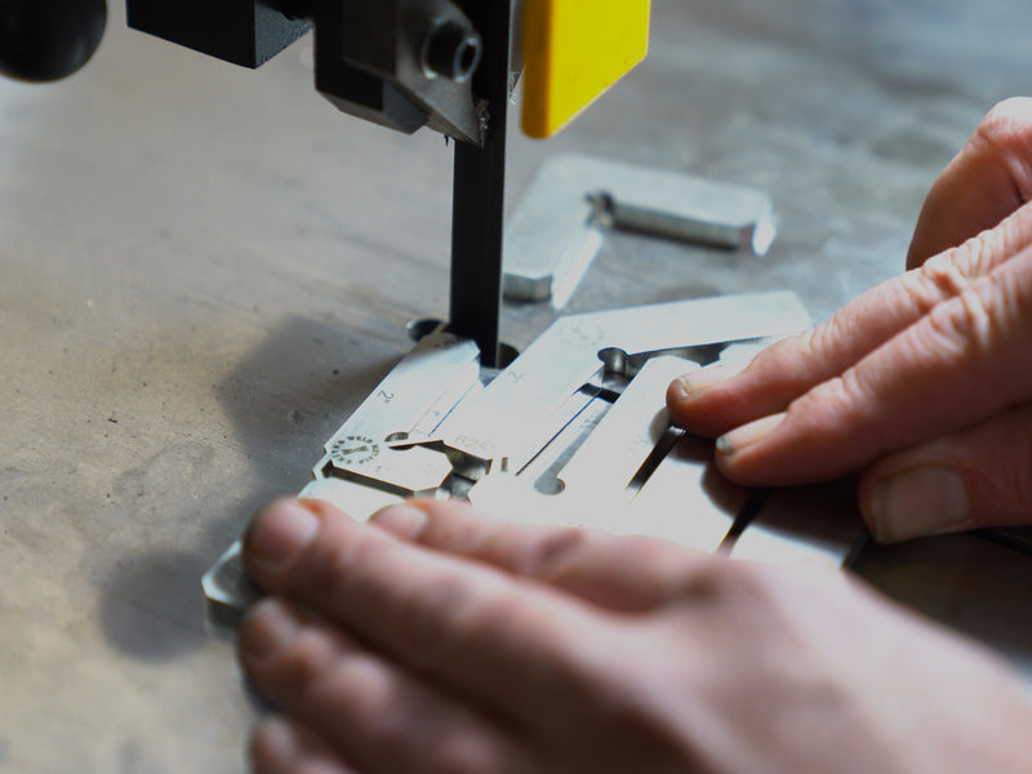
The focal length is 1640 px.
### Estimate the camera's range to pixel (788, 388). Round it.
29 cm, roughly.

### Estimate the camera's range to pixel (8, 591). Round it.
27 cm, roughly.

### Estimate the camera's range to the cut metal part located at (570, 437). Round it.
30 cm, roughly.

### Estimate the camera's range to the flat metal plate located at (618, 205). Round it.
39 cm, roughly.

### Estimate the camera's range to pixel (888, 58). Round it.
48 cm, roughly.

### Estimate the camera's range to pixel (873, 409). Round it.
27 cm, roughly.

